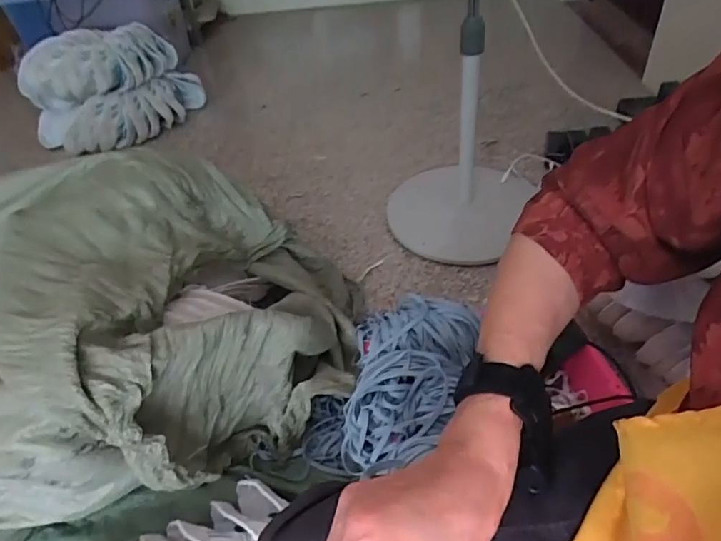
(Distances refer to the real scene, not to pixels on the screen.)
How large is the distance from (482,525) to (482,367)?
0.306ft

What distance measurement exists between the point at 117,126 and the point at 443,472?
1.628 meters

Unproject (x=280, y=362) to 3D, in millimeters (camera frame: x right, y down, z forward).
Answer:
(-124, 144, 816)

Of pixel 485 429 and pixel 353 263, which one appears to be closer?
pixel 485 429

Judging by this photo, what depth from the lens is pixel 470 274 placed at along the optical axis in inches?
47.89

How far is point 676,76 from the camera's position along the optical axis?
74.58 inches

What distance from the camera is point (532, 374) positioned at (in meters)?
0.337

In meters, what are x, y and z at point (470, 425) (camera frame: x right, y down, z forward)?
(0.069, 0.097, 0.324)

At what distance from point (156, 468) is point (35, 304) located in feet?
0.881

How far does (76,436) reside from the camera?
655mm

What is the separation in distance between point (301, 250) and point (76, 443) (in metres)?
0.564

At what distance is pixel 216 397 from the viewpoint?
0.780m

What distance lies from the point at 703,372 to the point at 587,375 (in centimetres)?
63.9

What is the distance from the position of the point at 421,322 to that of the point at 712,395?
23.74 inches

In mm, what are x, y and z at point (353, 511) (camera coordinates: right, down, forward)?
(-4, 134, 291)

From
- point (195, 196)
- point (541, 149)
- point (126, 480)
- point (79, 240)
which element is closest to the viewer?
point (126, 480)

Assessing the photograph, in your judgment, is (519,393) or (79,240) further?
(79,240)

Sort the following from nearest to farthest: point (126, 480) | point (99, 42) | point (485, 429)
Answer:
1. point (485, 429)
2. point (126, 480)
3. point (99, 42)

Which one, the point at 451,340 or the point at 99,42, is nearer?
the point at 451,340

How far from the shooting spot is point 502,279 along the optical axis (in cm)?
37.5

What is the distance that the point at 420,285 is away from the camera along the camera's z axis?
1.208 m

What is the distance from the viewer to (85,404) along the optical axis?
627mm

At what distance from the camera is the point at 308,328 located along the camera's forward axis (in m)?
0.820
